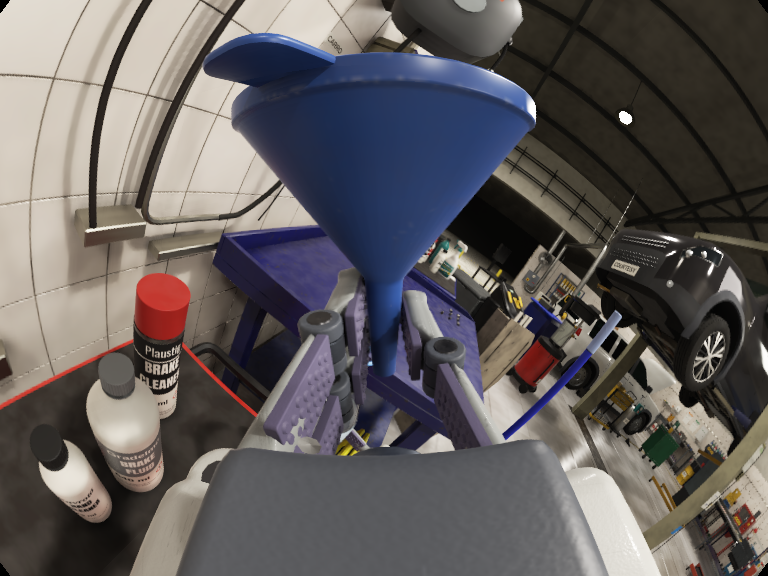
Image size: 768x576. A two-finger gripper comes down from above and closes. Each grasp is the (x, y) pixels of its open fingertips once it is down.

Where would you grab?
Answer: [[83, 402], [157, 395]]

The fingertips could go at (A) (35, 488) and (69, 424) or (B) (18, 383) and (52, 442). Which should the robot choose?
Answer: A

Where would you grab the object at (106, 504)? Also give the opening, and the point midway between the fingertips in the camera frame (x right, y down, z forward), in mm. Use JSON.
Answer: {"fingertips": [[42, 481], [79, 446]], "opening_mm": 54, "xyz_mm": [-260, 141, 84]}

